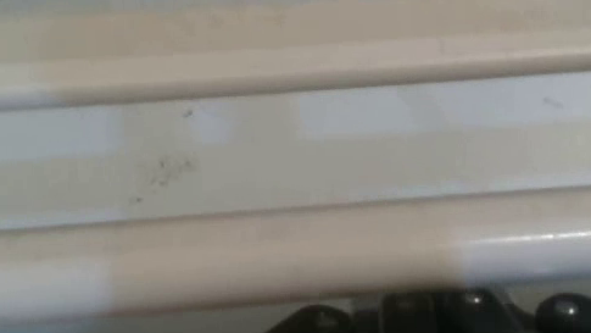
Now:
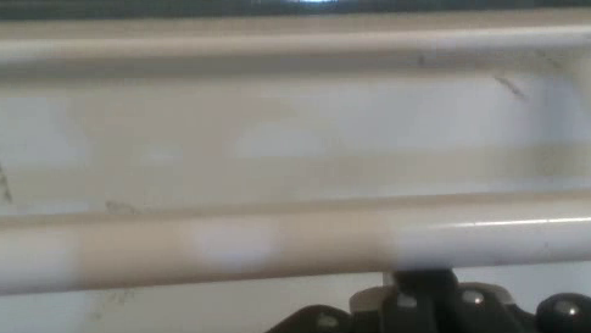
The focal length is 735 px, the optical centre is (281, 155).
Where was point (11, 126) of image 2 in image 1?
out of view
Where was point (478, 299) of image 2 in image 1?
on the gripper
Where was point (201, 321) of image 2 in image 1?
[254, 203]
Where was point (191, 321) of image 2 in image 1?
[243, 203]
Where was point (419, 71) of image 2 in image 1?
out of view
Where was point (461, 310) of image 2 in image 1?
on the gripper
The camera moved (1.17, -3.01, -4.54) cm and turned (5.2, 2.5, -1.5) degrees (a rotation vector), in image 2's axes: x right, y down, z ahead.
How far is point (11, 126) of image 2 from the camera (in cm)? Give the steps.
In image 1: out of view, so can't triangulate
Estimated depth ≈ 38.2 cm
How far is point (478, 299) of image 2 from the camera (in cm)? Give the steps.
In image 1: it moves with the camera, so can't triangulate
Estimated depth ≈ 13.9 cm
